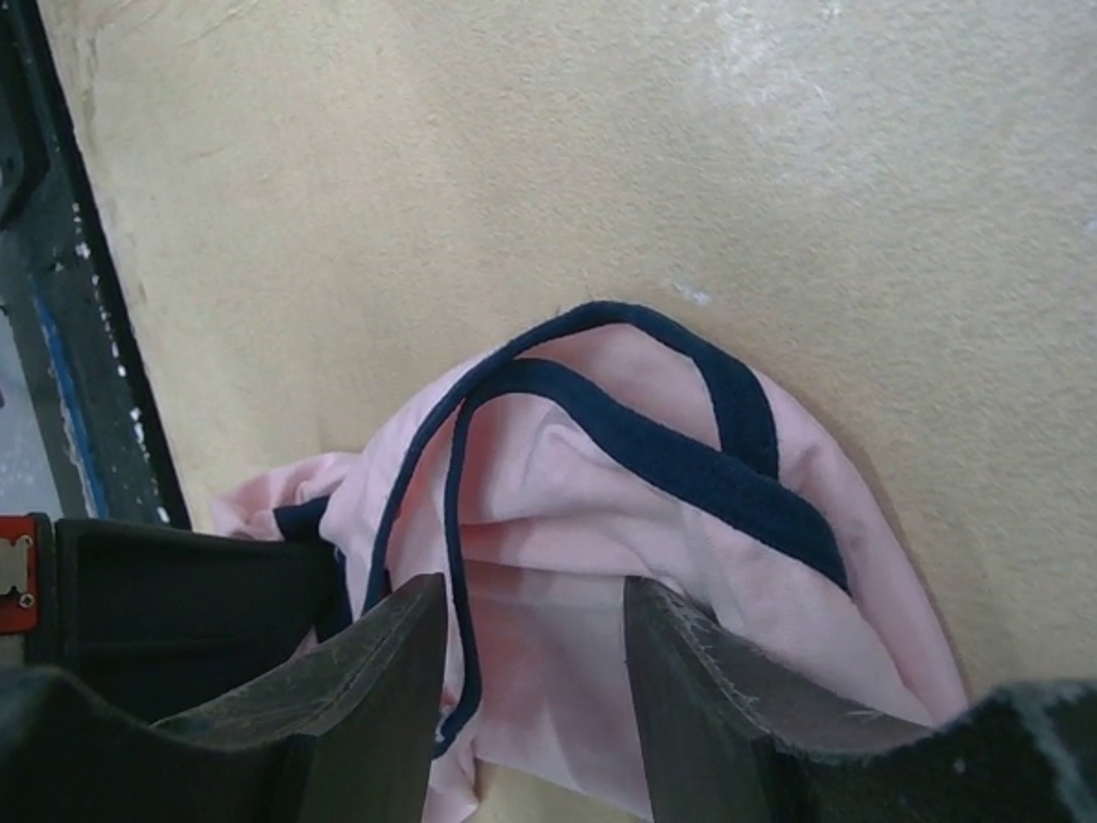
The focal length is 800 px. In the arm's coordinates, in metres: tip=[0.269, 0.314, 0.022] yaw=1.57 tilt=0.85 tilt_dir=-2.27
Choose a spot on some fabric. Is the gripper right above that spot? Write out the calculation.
Fabric: pixel (603, 458)
Where the gripper would land: (567, 568)
Error right in the picture: about 0.009 m
Error up in the picture: about 0.024 m
Picture right, in the arm's axes = (cos(yaw), sin(yaw)) = (cos(1.57), sin(1.57)) = (0.001, 1.000)
Picture up, in the arm's axes = (-sin(yaw), cos(yaw)) = (-1.000, 0.001)
Move = error right * picture right + error up * picture up = 0.009 * (0.001, 1.000) + 0.024 * (-1.000, 0.001) = (-0.024, 0.009) m
New position = tip + move = (0.269, 0.314) + (-0.024, 0.009) = (0.245, 0.323) m
Distance to move = sqrt((-0.024)^2 + 0.009^2) = 0.026 m
Lined up (within 0.02 m)? 0.026 >= 0.02, so no
